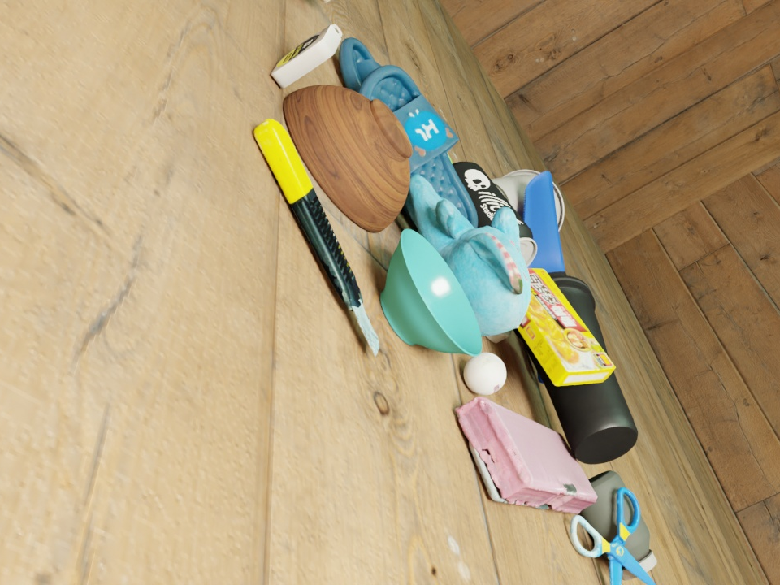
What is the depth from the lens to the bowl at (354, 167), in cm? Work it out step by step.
Edges: (302, 88), (393, 222)
True span across the line of sight ~ 14.9 cm
Span in the image = sqrt((393 - 302)**2 + (222 - 88)**2) = 162 px
Focal length ~ 750 px
Distance = focal length * true span / span in the image = 750 * 14.9 / 162 = 69.0 cm
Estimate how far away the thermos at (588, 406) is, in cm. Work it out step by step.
Edges: (551, 274), (611, 461)
True span across the line of sight ~ 22.4 cm
Span in the image = sqrt((611 - 551)**2 + (461 - 274)**2) = 196 px
Distance = focal length * true span / span in the image = 750 * 22.4 / 196 = 85.7 cm
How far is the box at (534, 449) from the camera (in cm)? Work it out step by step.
Edges: (455, 410), (595, 501)
True span across the line of sight ~ 16.0 cm
Span in the image = sqrt((595 - 455)**2 + (501 - 410)**2) = 167 px
Distance = focal length * true span / span in the image = 750 * 16.0 / 167 = 71.9 cm
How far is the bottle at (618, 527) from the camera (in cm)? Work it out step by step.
Edges: (604, 471), (646, 584)
True span across the line of sight ~ 13.3 cm
Span in the image = sqrt((646 - 604)**2 + (584 - 471)**2) = 121 px
Distance = focal length * true span / span in the image = 750 * 13.3 / 121 = 82.4 cm
